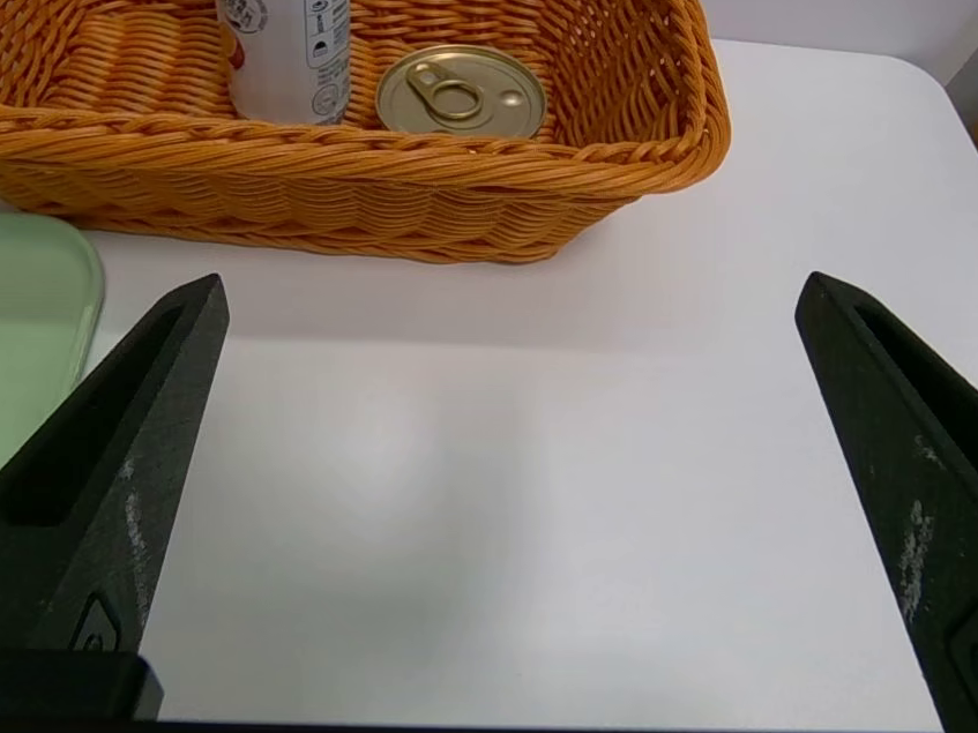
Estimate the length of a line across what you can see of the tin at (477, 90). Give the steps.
Physical size ≈ 6.7 cm
Endpoints: (378, 86), (544, 93)
Apparent size = √((544 − 378)² + (93 − 86)²) = 166 px
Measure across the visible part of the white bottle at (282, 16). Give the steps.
Physical size ≈ 4.7 cm
Endpoints: (221, 16), (349, 16)
Apparent size = 349 − 221 = 128 px
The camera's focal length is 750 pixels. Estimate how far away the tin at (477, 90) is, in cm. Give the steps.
Depth = focal length × physical size / apparent size = 750 × 6.7 / 166 = 30.3 cm
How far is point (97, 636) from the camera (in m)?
0.076
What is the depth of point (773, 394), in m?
0.303
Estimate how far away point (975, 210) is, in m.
0.372
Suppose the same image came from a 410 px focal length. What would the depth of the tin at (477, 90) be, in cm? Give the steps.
Depth = focal length × physical size / apparent size = 410 × 6.7 / 166 = 16.5 cm
